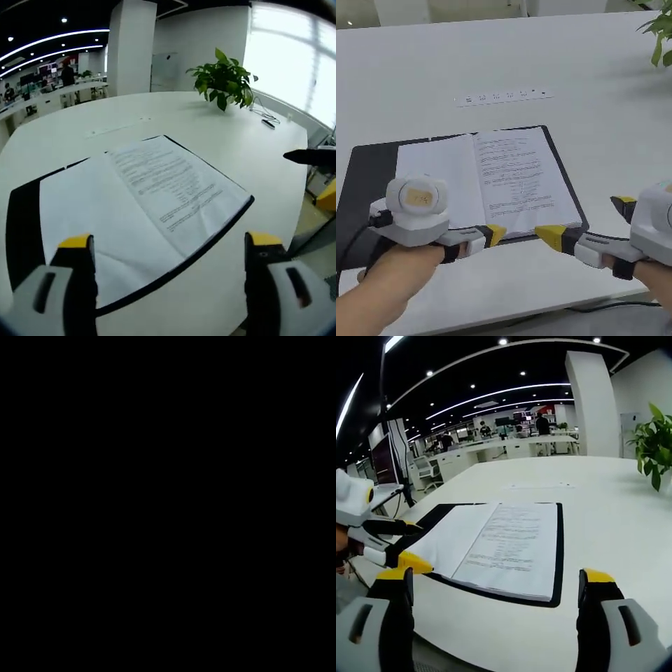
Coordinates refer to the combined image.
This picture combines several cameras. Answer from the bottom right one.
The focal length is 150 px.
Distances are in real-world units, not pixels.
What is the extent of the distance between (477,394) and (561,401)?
375.1 centimetres

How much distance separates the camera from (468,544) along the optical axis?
0.327 m

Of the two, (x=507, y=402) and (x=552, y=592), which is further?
(x=507, y=402)

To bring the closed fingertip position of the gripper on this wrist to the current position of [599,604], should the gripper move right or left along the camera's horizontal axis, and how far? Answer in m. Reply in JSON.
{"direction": "right", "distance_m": 0.058}

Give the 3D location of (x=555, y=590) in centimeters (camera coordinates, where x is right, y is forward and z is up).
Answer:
(8.5, 19.8, -13.7)

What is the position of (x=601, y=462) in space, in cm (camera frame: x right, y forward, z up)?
(61.6, 76.5, 25.9)

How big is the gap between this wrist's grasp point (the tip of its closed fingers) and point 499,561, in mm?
150

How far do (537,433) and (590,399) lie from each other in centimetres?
260.6

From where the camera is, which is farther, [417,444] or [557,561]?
[417,444]

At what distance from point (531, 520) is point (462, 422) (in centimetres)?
634.2

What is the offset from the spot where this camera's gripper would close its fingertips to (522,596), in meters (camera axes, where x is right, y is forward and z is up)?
(0.037, 0.073, -0.079)

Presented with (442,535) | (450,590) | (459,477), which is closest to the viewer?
(450,590)

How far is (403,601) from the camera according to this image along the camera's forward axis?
5.4cm

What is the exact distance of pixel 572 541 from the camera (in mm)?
290

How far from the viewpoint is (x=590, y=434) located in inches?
82.47

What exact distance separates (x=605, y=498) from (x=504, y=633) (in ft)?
1.557

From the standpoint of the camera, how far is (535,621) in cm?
15.9

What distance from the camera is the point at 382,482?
579 millimetres

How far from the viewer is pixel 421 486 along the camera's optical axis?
10.440 feet

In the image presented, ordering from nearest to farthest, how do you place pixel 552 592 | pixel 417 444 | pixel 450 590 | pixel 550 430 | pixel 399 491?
pixel 552 592, pixel 450 590, pixel 399 491, pixel 550 430, pixel 417 444

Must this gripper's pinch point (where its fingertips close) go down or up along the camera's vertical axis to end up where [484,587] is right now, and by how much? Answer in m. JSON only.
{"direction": "down", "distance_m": 0.073}

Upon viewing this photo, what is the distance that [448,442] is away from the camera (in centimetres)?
444.0

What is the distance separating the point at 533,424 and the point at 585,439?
274.4 centimetres

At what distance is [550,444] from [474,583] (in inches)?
190.54

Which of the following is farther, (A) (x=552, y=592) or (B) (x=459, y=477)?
(B) (x=459, y=477)

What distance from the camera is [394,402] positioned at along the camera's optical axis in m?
2.309

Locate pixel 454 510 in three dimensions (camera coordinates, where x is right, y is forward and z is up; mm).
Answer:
(-176, 509, -23)
